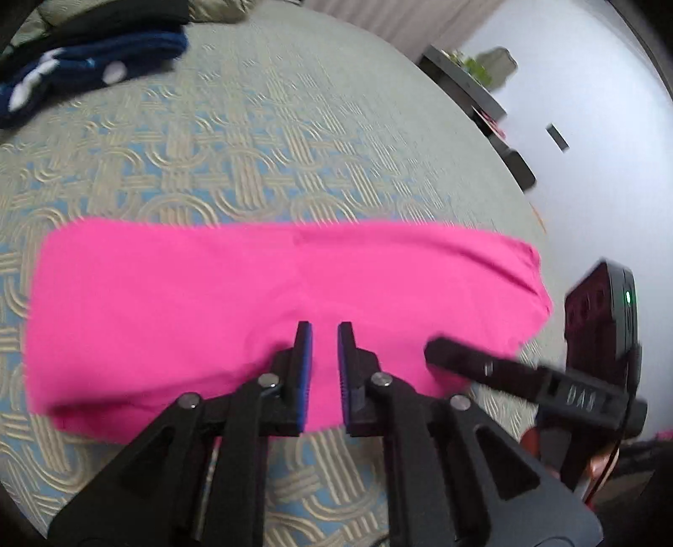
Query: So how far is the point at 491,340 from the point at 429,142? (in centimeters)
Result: 34.2 cm
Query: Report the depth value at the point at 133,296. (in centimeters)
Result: 12.1 cm
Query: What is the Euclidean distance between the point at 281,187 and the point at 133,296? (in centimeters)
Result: 14.5 cm
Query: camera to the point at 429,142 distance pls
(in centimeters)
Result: 39.7 cm
